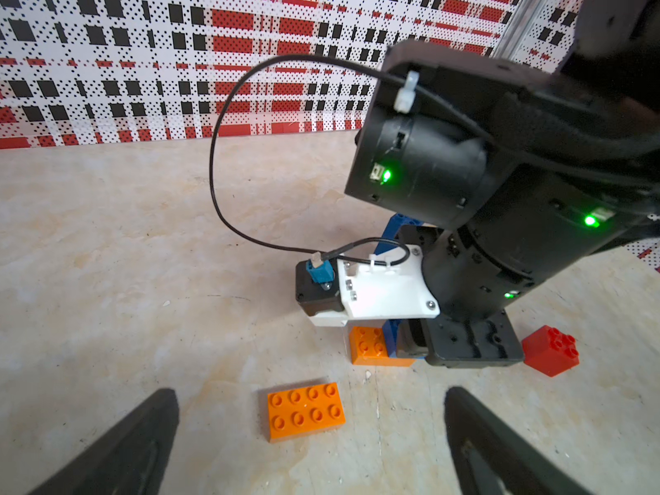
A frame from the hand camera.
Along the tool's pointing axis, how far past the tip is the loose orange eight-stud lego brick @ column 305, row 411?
The along-axis distance from the fingertips to the loose orange eight-stud lego brick @ column 305, row 411 works out to 86 millimetres.

